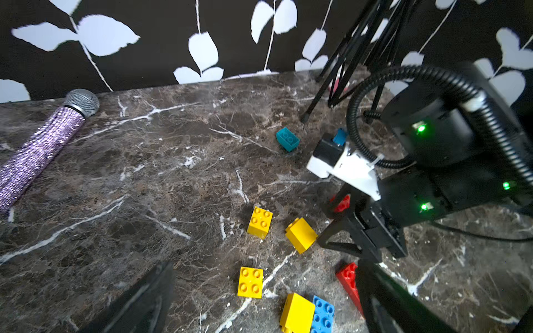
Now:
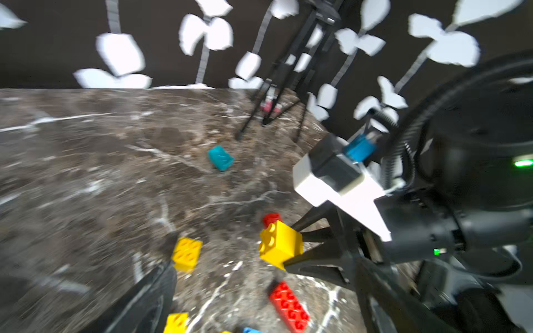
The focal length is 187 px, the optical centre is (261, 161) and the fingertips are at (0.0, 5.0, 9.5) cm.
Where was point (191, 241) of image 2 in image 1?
[264, 211]
